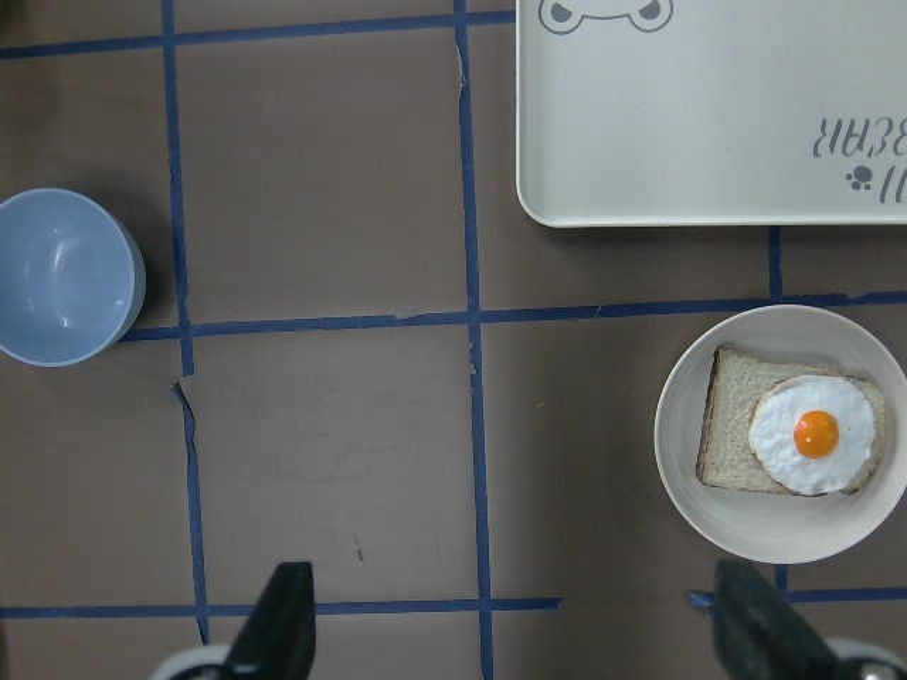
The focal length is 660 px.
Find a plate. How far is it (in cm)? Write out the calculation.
Position in the image: (763, 527)
Opposite edges: (780, 305), (780, 563)
Span in the image = 563 - 305 = 258 px
Physical span ≈ 20.0 cm
Distance from the camera = focal length * physical span / span in the image = 660 * 20.0 / 258 = 51.2 cm
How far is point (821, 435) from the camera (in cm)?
49.1
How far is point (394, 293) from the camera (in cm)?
53.7
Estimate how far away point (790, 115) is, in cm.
51.2
